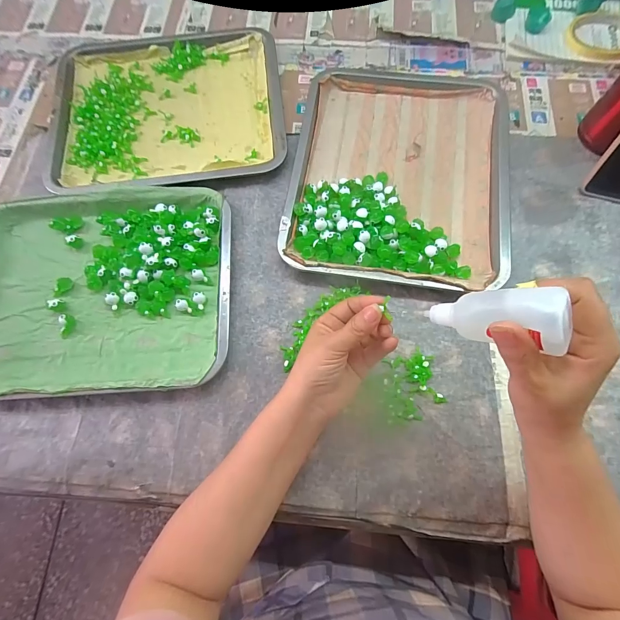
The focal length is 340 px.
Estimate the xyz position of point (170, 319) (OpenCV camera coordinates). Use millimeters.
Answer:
(-160, 11, 390)

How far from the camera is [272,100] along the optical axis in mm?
466

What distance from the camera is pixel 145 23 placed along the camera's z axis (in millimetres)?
539

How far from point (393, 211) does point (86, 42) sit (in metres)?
0.549

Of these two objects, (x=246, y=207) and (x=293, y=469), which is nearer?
(x=293, y=469)

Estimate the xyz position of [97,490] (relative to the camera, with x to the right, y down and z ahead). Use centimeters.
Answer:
(-21.1, 18.0, 33.8)

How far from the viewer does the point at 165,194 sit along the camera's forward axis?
0.424m

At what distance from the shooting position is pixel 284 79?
0.495m

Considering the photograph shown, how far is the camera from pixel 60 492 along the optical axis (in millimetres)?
343

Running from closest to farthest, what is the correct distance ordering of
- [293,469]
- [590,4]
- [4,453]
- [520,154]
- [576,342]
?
1. [576,342]
2. [293,469]
3. [4,453]
4. [520,154]
5. [590,4]

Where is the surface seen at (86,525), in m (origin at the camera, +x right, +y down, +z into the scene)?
(-0.653, 0.631, 0.996)

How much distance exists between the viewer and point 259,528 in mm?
295

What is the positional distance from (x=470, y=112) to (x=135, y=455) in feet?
1.917

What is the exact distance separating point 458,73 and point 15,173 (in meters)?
0.631

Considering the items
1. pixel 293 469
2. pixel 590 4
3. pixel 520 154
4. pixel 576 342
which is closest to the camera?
pixel 576 342

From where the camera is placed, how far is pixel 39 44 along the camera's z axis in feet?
1.714

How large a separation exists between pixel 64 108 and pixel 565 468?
686 mm

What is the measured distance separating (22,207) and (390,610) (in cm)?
57.1

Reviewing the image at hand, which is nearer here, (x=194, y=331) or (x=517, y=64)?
(x=194, y=331)

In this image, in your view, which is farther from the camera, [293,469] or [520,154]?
[520,154]

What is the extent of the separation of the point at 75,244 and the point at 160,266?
120 mm

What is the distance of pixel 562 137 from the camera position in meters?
0.452

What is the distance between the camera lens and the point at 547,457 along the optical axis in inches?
9.61
